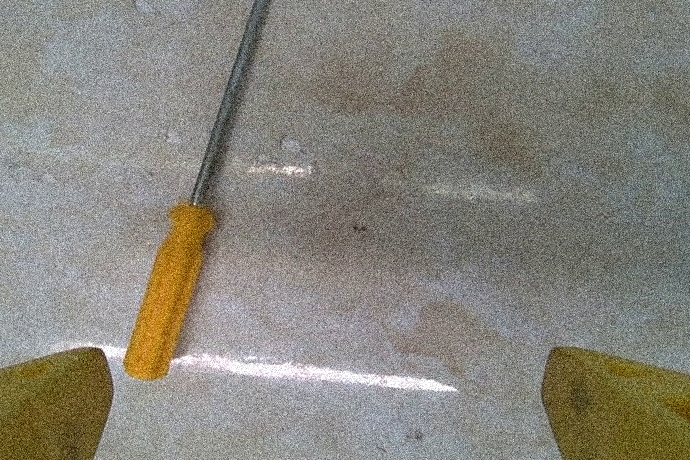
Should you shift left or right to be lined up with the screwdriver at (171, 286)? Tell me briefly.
Going by the photo, left.

